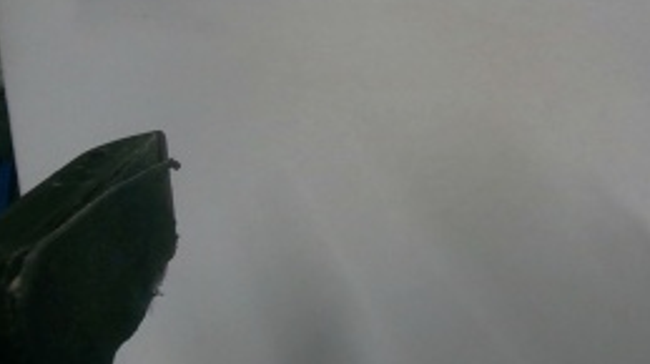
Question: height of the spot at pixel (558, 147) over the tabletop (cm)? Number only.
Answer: 0.0

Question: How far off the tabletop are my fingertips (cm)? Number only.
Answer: 5.9

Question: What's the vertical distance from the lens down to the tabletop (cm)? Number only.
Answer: 14.8

